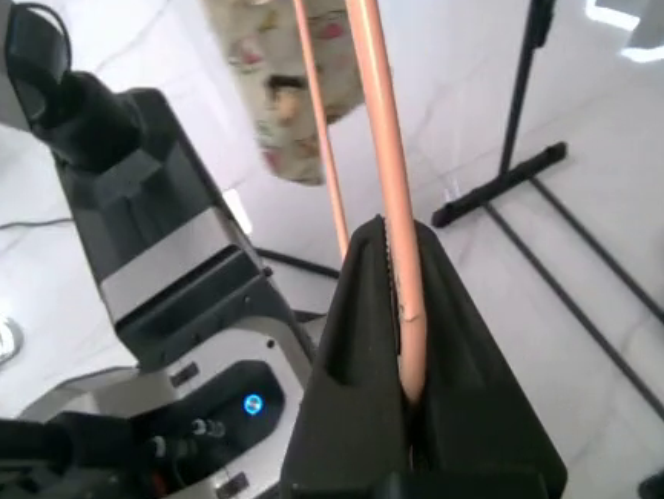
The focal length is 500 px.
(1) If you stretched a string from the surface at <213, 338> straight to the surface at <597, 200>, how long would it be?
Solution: About 1.108 m.
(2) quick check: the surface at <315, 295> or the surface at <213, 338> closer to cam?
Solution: The surface at <213, 338>.
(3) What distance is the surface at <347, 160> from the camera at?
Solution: About 1.399 m.
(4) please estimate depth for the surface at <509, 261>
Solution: About 1.190 m.
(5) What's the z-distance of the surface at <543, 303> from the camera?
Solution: About 1.132 m.
